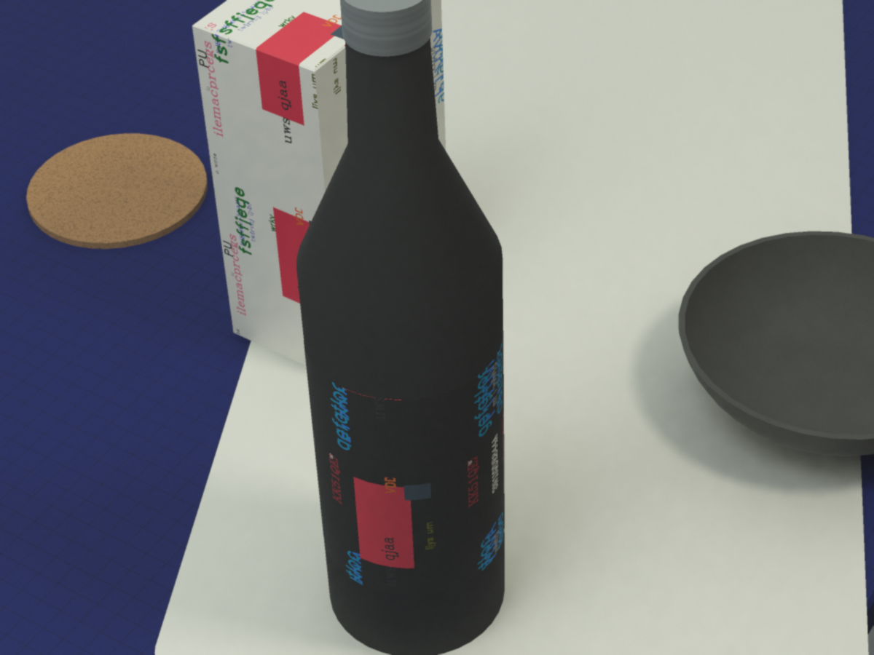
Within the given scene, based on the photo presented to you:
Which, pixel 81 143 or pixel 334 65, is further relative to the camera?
pixel 81 143

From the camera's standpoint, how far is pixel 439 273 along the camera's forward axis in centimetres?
66.3

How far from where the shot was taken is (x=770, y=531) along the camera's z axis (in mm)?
836

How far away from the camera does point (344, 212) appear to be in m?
0.660

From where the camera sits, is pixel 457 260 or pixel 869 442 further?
pixel 869 442

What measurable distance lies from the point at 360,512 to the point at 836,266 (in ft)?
1.027

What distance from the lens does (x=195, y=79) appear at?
3.664 feet

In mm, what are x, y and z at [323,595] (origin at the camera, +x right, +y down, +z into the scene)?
(-49, 116, 816)

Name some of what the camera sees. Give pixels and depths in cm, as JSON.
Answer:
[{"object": "coaster", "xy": [116, 191], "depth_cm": 103.1}]

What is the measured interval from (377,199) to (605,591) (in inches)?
9.62

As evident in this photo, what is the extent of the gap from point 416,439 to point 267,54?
0.654 ft

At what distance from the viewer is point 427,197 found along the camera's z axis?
654mm

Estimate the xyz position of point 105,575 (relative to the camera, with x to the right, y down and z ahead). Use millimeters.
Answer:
(-146, 109, 831)

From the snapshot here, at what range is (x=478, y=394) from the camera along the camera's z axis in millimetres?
704

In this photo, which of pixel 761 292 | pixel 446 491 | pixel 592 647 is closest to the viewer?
pixel 446 491

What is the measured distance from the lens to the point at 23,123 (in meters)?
1.088

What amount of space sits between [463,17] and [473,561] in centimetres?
48.5

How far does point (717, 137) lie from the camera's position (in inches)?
41.56
